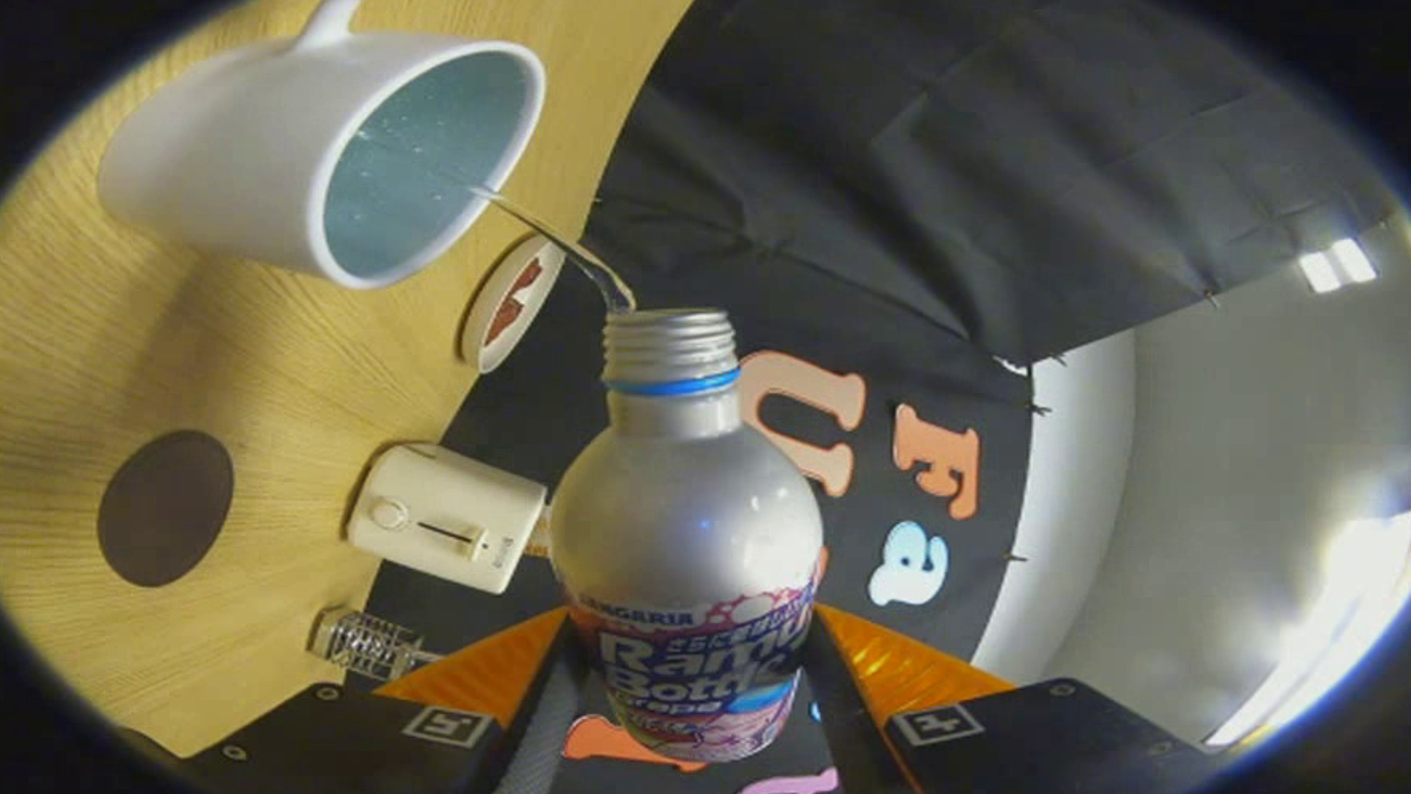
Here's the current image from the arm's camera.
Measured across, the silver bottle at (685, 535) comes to 0.059 metres.
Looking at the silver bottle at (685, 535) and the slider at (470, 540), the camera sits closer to the silver bottle.
